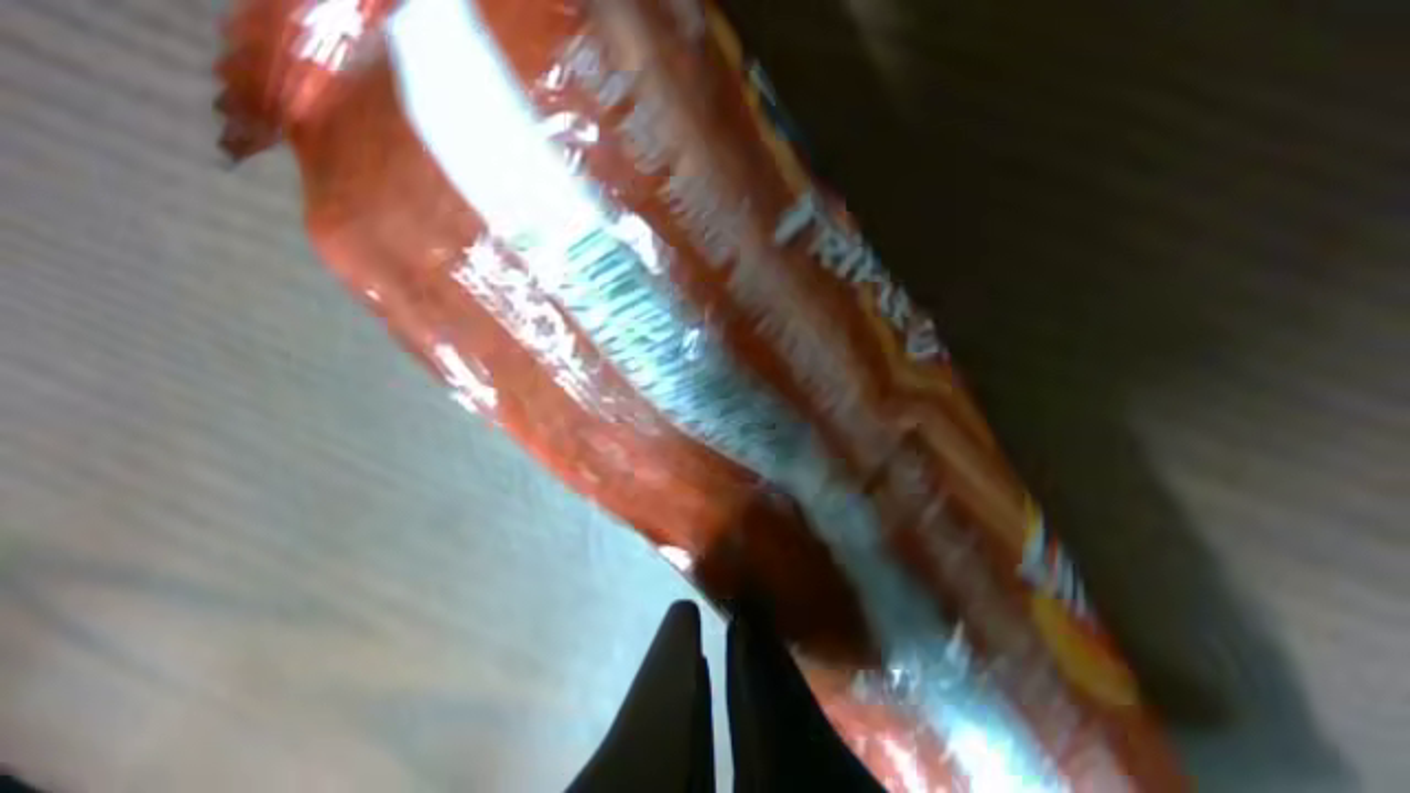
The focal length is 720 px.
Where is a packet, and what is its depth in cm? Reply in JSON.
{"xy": [659, 331], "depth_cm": 7.1}
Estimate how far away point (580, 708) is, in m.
0.146
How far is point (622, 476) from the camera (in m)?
0.083
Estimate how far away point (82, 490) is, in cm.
13.8
